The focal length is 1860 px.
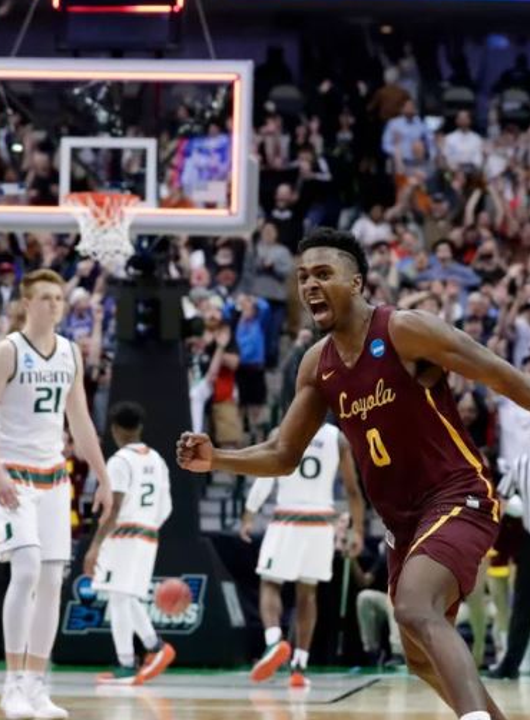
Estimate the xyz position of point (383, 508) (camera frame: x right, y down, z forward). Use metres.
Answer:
(0.45, 0.57, 7.06)

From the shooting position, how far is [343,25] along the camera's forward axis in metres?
28.8

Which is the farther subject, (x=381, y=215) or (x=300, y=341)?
(x=381, y=215)

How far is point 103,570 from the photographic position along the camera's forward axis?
1389 centimetres

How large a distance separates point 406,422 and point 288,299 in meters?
14.1

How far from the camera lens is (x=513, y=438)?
57.1 ft

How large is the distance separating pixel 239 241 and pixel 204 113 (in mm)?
5937

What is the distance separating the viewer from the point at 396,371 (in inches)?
271

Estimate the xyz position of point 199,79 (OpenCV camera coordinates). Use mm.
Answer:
(-527, -2270, 15017)

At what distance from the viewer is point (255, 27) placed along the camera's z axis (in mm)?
29260

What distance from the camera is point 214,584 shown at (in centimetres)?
1512

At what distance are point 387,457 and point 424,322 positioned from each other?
0.52 m

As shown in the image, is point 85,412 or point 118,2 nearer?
point 85,412

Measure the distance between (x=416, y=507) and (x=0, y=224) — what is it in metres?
8.38

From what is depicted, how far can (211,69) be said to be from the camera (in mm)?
14897

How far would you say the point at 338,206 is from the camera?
23483mm

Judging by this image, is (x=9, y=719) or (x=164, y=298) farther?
(x=164, y=298)

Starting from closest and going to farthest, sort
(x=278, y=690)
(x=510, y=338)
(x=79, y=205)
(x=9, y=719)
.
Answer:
(x=9, y=719), (x=278, y=690), (x=79, y=205), (x=510, y=338)

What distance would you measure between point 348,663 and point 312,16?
1530 centimetres

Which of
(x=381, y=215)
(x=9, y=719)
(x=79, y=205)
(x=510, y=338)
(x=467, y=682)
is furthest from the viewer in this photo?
(x=381, y=215)

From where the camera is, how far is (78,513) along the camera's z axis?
662 inches

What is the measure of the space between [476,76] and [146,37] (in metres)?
14.5

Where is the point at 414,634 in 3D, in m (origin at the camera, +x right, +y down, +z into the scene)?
(0.53, 0.96, 6.52)
